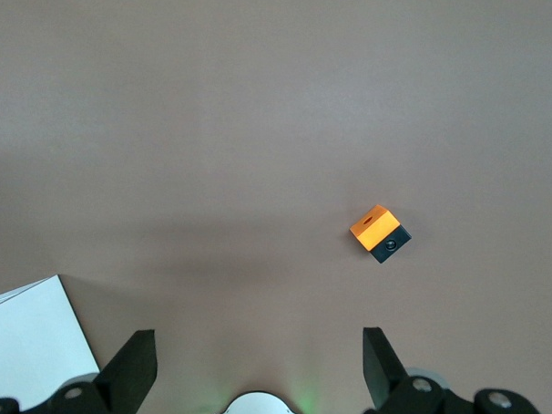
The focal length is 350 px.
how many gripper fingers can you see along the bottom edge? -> two fingers
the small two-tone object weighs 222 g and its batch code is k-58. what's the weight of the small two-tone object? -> the small two-tone object weighs 222 g.
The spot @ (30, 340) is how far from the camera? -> roughly 59.0 centimeters
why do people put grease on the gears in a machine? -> grease cuts friction and wear between the gear teeth so they run smoothly and last longer.
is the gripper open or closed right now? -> it's open
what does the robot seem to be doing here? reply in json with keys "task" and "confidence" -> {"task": "reaching toward a small object, maybe to pick it up", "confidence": "low"}
